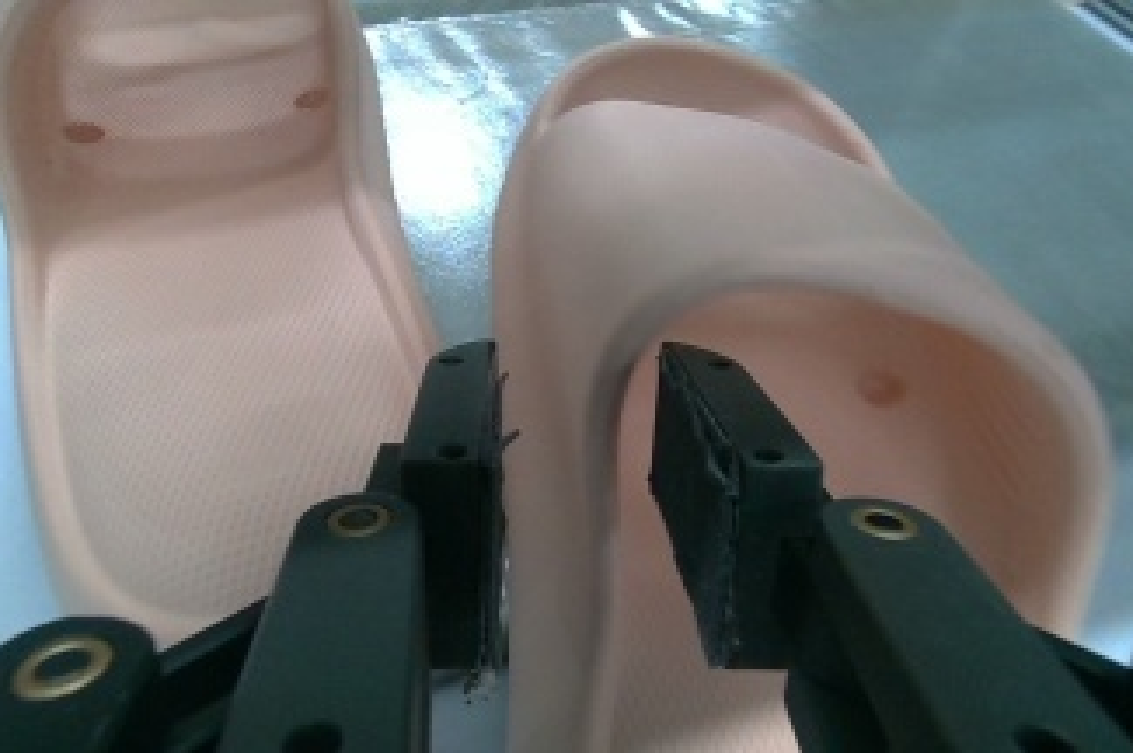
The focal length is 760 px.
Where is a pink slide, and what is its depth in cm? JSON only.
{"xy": [228, 339], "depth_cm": 16.1}
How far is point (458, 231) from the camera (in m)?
0.23
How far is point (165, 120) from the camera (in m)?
0.21
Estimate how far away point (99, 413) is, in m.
0.15
